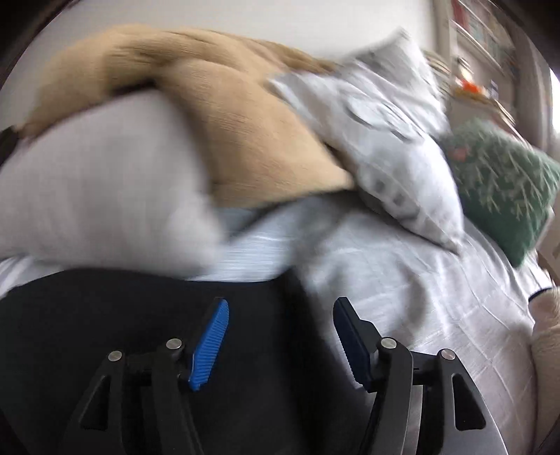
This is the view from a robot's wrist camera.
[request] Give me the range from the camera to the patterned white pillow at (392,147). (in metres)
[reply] 0.23 m
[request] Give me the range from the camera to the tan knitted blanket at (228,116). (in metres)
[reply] 0.18 m
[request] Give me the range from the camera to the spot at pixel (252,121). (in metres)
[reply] 0.19 m
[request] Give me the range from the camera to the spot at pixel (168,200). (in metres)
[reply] 0.18 m
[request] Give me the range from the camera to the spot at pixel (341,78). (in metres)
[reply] 0.32 m
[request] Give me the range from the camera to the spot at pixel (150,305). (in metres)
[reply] 0.19 m
